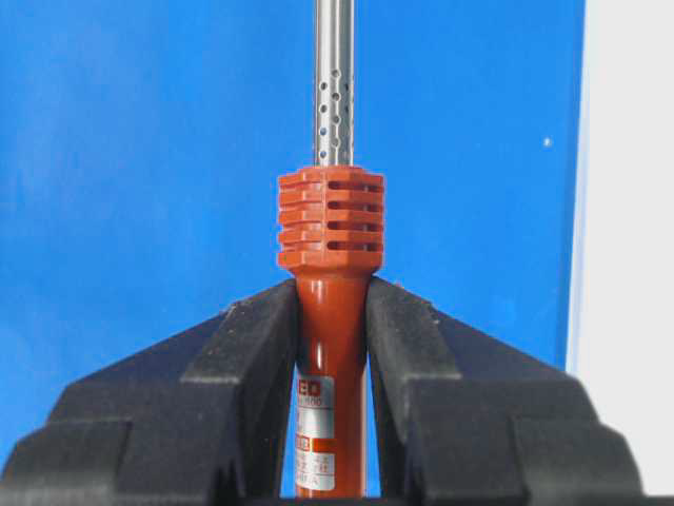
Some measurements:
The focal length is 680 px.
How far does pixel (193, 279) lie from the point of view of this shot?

Pixel (193, 279) sits about 29.9cm away.

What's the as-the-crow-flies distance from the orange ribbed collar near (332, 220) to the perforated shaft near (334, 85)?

Looks like 3.1cm.

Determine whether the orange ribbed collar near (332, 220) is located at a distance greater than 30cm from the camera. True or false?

False.

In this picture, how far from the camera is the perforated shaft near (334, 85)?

The camera is 15.3cm from the perforated shaft near (334, 85).

